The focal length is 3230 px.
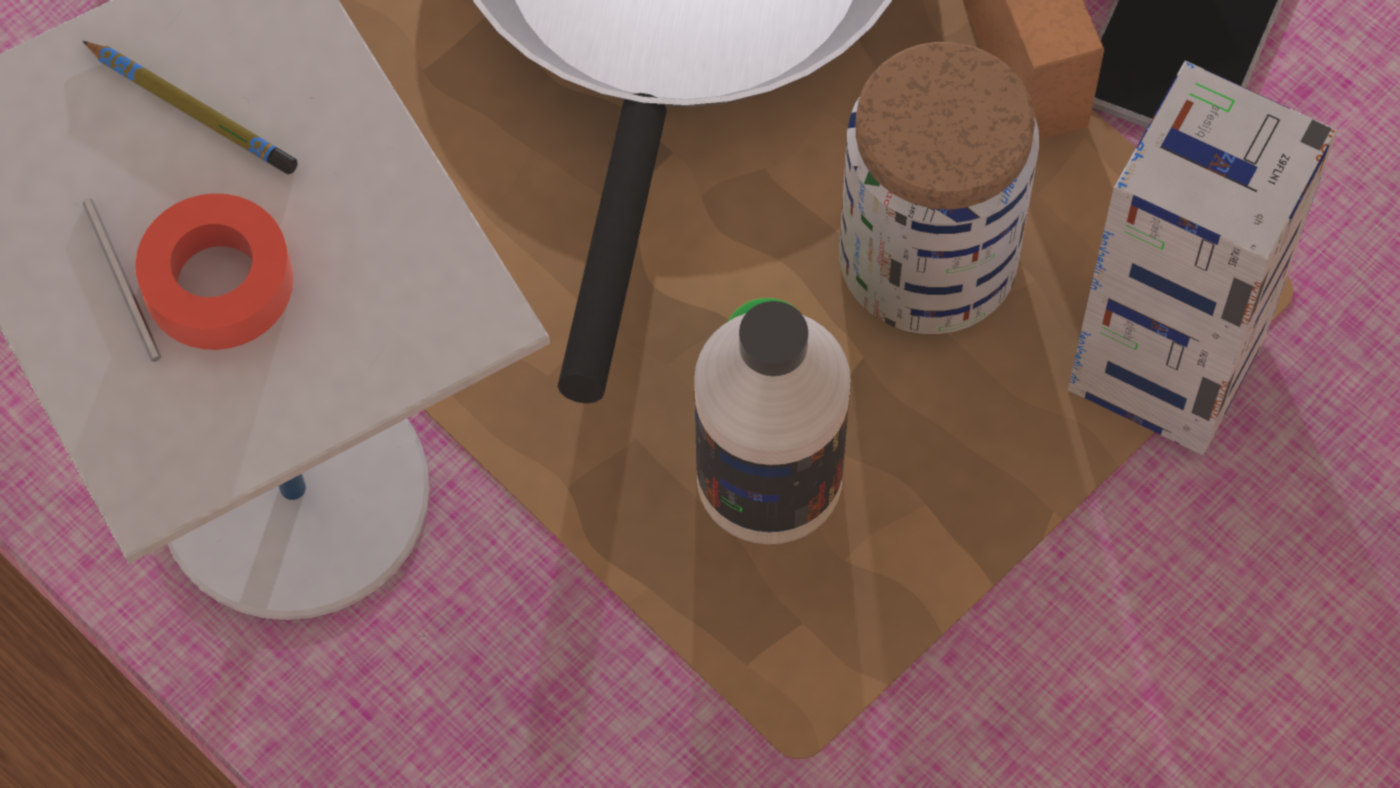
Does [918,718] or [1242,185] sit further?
[918,718]

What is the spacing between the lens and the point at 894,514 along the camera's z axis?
152.6 centimetres

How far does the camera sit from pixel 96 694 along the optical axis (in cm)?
239.6

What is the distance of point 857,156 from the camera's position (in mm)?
1466

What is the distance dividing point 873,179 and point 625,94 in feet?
0.547

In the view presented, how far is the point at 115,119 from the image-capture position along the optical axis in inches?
51.23

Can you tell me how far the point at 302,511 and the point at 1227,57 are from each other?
20.25 inches

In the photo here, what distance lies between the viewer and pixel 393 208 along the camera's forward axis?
4.210 ft

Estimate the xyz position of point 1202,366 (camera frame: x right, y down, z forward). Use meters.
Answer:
(0.227, -0.012, 1.461)

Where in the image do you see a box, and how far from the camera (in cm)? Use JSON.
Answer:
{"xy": [1196, 255], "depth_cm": 137.8}

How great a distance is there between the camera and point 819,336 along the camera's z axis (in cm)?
142.9

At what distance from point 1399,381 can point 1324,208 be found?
99mm

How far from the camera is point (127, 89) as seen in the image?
4.288ft

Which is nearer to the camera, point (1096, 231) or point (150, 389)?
point (150, 389)

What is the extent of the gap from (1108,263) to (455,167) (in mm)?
356

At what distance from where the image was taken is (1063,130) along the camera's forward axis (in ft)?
5.273

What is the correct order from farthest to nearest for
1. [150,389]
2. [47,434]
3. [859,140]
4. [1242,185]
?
[47,434] → [859,140] → [1242,185] → [150,389]

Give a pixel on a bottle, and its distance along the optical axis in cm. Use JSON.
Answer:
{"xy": [771, 424], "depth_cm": 141.3}

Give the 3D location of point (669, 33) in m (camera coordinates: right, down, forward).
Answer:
(-0.015, -0.182, 1.632)
